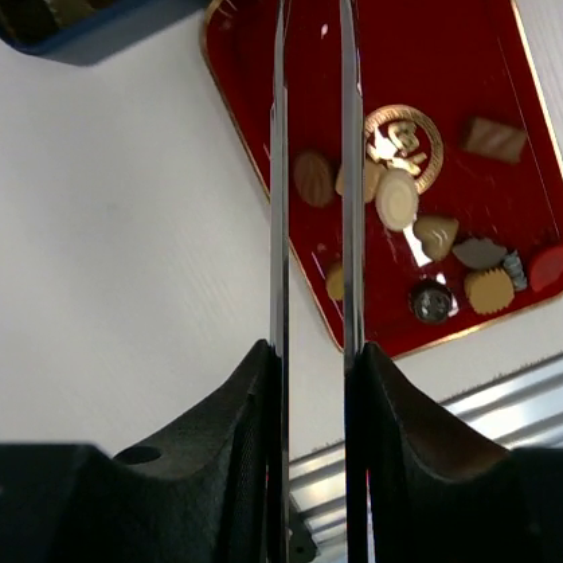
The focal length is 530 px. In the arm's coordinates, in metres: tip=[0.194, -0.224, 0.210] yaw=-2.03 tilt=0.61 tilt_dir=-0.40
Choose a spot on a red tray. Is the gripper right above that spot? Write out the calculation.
Red tray: pixel (436, 47)
Spot straight below the gripper: (332, 237)
Error right in the image ≈ 0.060 m
Error up in the image ≈ 0.112 m
Image right, in the arm's axes = (cos(yaw), sin(yaw)) = (cos(-2.03), sin(-2.03)) = (-0.443, -0.896)
Image up, in the arm's axes = (-sin(yaw), cos(yaw)) = (0.896, -0.443)
Move = error right · image right + error up · image up = 0.060 · (-0.443, -0.896) + 0.112 · (0.896, -0.443) = (0.074, -0.103) m
Goal = tip + move = (0.194, -0.224) + (0.074, -0.103) = (0.268, -0.327) m
Distance to move = √(0.074² + (-0.103)²) = 0.127 m
Lined up (within 0.02 m)? 0.127 ≥ 0.02, so no
